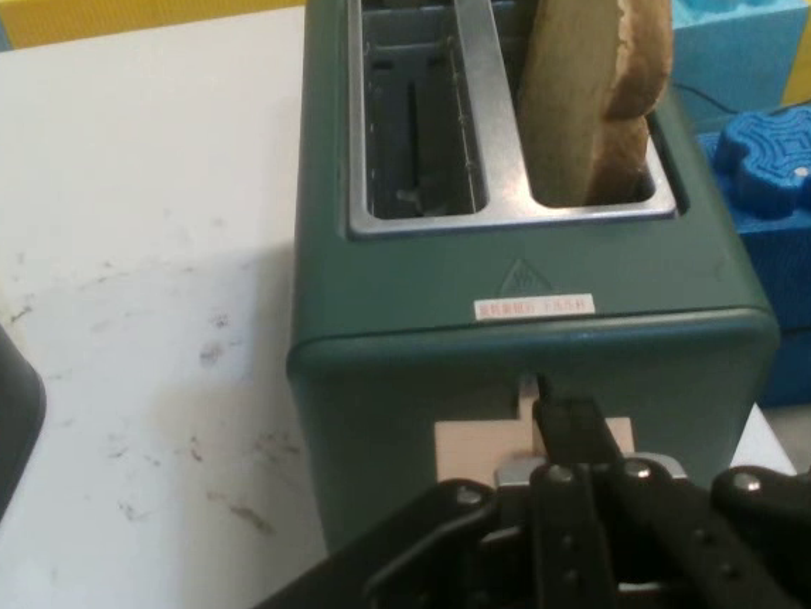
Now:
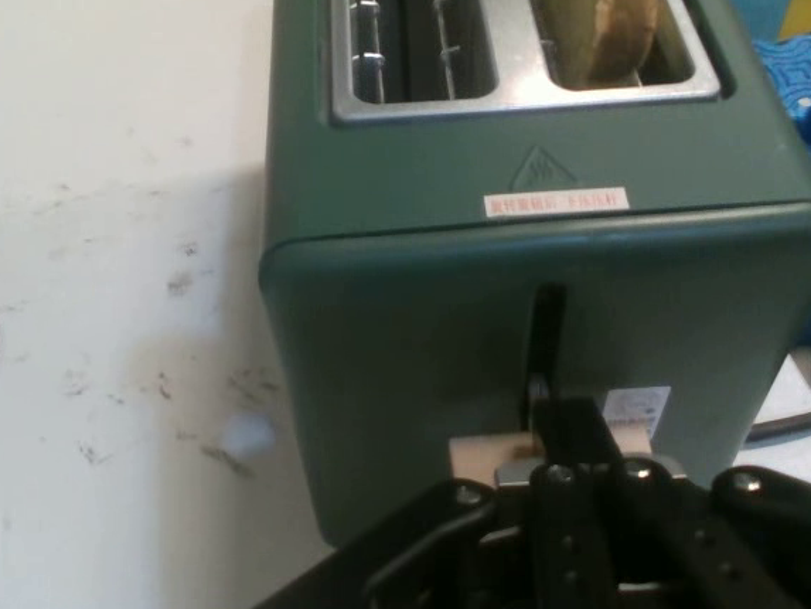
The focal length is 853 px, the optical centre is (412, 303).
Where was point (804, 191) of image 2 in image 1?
[742, 298]
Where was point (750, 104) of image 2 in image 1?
[701, 220]
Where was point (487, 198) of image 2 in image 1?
[477, 303]
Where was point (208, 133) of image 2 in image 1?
[238, 214]
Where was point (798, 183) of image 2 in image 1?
[738, 290]
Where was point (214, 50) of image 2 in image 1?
[243, 136]
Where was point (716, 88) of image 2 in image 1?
[673, 206]
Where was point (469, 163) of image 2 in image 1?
[462, 272]
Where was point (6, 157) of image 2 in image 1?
[54, 236]
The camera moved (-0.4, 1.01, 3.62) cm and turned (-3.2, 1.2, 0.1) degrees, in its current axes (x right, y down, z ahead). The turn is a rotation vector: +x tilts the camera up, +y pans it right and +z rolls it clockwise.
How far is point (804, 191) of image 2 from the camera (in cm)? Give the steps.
Match in image 1: (742, 298)
Lens distortion: small
Corrected for the turn = (742, 298) rotated by (3.2, -1.2, -0.1) degrees = (722, 250)
Disparity in x = 722 - 804 = -82 px
Pixels from centre = 722 - 412 = 310 px
Depth = (focal length * move right - pixels from centre * move ahead) / disparity = (853 * (-0.4) - 310 * 3.62) / (-82) = (-341.2 - 1122.2) / (-82) = -1463.4 / (-82) = 17.8 cm
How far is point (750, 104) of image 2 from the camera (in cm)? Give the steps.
Match in image 1: (701, 220)
Lens distortion: small
Corrected for the turn = (701, 220) rotated by (3.2, -1.2, -0.1) degrees = (683, 172)
Disparity in y = 172 - 104 = 68 px
Pixels from centre = 172 - 303 = -131 px
Depth = (focal length * move down - pixels from centre * move ahead) / disparity = (853 * 1.01 - (-131) * 3.62) / 68 = (861.53 - (-474.22)) / 68 = 1335.75 / 68 = 19.6 cm
